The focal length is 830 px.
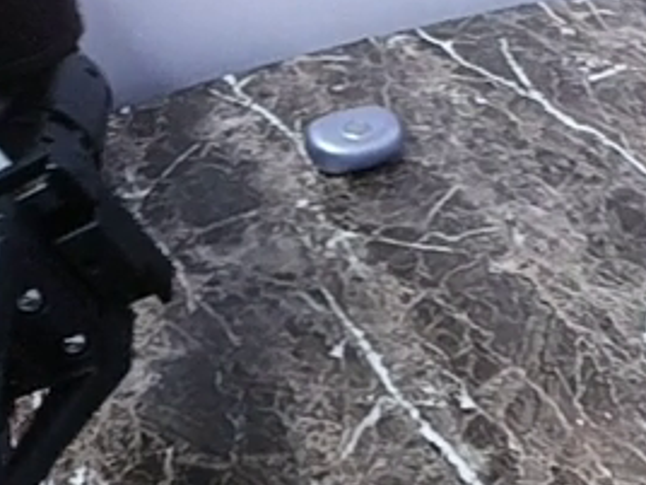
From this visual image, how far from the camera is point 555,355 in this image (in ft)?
1.30

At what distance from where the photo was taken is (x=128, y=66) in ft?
2.16

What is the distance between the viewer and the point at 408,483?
35.0 cm

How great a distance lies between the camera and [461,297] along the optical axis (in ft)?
1.42

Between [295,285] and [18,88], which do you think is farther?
[295,285]

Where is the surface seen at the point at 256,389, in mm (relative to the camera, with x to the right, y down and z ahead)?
(-32, 72, 400)

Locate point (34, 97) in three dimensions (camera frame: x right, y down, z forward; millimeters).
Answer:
(-100, -53, 278)

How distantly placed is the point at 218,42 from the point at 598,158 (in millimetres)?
327

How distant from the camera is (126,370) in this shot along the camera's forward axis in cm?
23.8

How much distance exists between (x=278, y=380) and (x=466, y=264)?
0.12m

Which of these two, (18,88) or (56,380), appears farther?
(18,88)

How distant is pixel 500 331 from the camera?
41.2cm

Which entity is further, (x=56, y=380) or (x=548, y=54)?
(x=548, y=54)

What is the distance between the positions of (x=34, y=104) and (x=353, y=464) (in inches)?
8.11

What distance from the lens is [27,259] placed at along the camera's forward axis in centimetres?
21.3

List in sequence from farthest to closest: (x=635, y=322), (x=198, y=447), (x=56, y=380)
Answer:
(x=635, y=322) → (x=198, y=447) → (x=56, y=380)

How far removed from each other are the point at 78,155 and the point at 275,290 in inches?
8.94

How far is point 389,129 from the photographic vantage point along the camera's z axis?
519mm

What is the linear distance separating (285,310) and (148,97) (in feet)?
1.03

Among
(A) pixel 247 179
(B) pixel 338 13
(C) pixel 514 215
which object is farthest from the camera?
(B) pixel 338 13

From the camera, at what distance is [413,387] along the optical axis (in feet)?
1.28

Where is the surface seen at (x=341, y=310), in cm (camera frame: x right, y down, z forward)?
(1.0, 3.6, 43.5)

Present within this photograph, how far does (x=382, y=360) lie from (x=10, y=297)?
232mm
